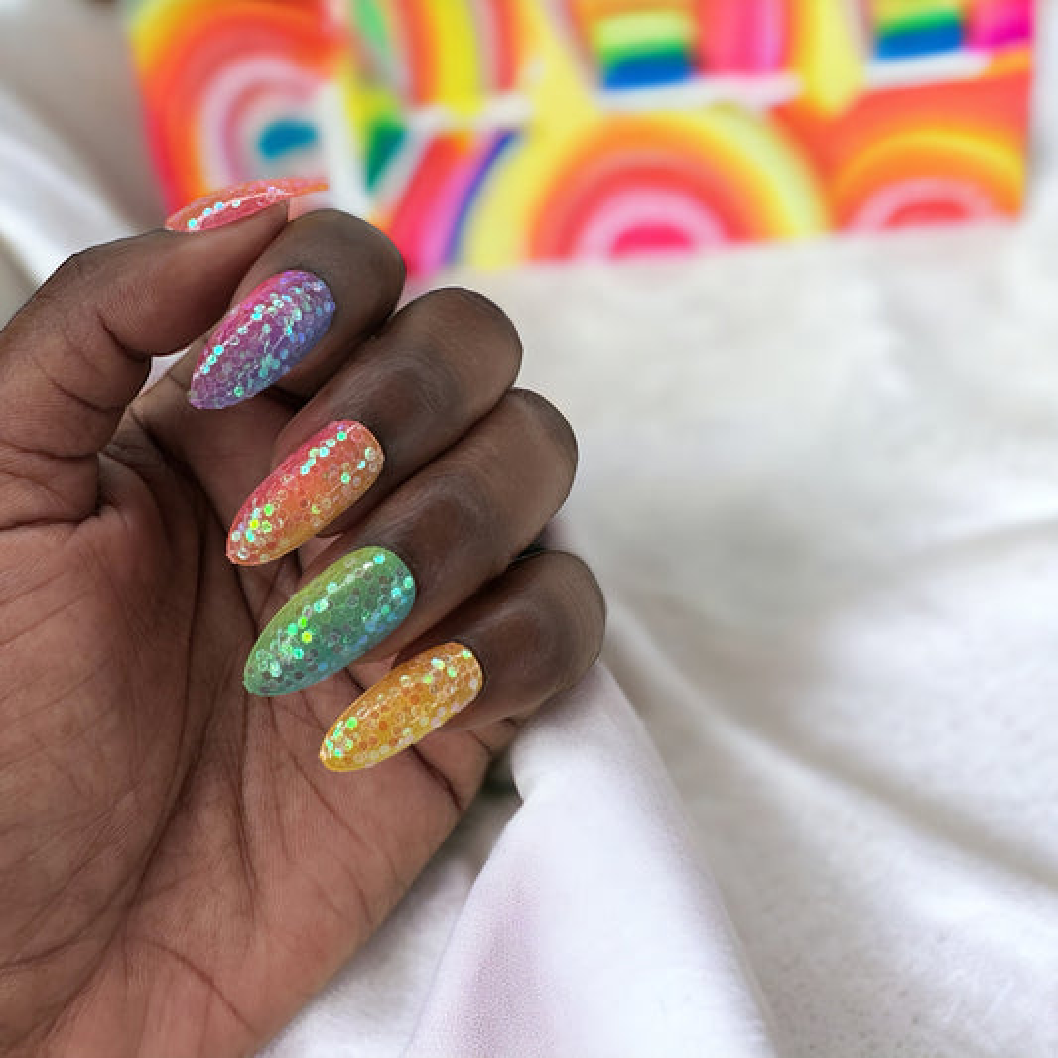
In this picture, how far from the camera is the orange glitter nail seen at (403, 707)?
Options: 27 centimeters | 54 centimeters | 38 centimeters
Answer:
27 centimeters
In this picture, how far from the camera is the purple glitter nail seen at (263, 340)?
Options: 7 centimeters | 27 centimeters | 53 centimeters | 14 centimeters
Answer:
27 centimeters
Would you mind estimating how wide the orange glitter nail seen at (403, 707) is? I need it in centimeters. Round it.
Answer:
1 centimeter.
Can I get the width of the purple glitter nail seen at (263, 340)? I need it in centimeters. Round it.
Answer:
1 centimeter.
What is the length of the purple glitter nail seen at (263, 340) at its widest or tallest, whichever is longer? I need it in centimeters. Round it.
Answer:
2 centimeters.
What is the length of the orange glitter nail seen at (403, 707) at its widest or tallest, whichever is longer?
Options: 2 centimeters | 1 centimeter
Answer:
2 centimeters
